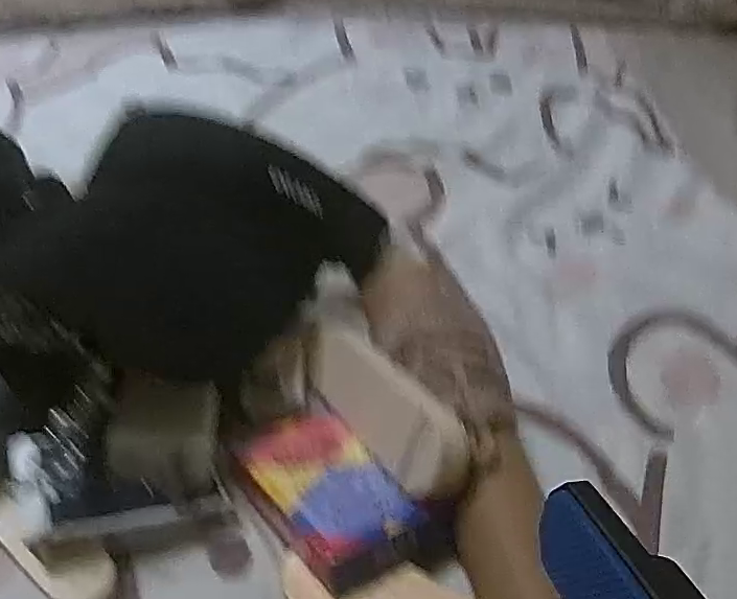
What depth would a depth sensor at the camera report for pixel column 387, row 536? I'd estimate 238 mm.
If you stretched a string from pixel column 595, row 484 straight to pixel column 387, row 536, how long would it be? I'd say 120 mm.
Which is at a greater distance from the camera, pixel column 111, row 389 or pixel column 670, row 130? The farther one is pixel column 670, row 130.
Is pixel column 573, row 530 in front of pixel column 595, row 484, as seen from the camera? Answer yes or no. Yes.
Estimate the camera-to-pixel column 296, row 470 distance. Approximately 271 mm.
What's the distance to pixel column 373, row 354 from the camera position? The depth is 307 mm.
